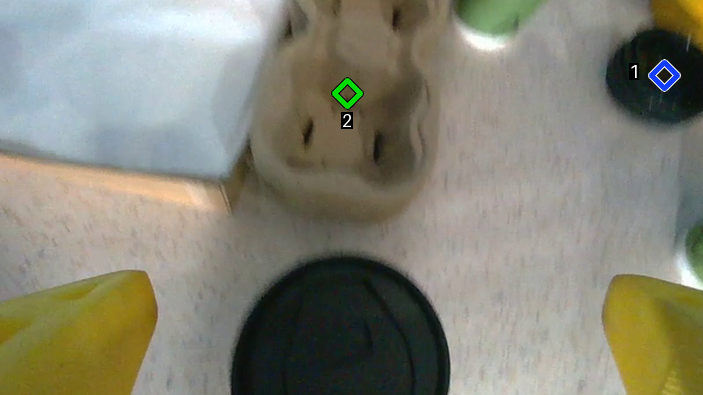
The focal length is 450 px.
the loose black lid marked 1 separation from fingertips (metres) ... 0.404
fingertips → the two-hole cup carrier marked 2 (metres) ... 0.214
